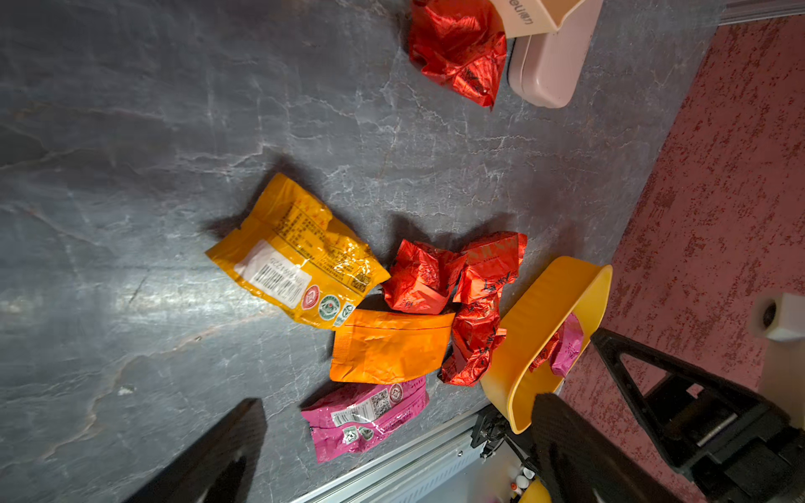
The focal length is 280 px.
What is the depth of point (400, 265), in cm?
21.6
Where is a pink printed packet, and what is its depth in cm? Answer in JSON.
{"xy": [359, 414], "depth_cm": 22.7}
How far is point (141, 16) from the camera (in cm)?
11.1
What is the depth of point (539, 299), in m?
0.368
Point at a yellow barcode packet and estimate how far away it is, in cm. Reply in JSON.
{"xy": [292, 255], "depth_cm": 14.7}
